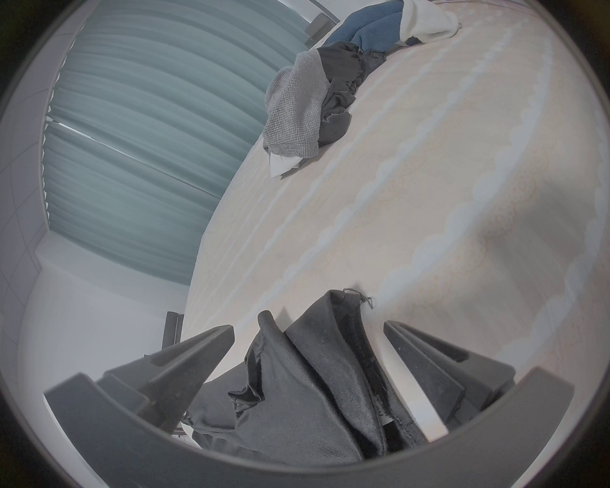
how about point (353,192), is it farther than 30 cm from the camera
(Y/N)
N
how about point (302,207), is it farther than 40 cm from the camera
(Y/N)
N
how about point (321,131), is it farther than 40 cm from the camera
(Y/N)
N
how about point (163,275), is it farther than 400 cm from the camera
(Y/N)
N
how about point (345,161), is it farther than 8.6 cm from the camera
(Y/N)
Y
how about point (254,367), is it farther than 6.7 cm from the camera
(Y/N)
Y
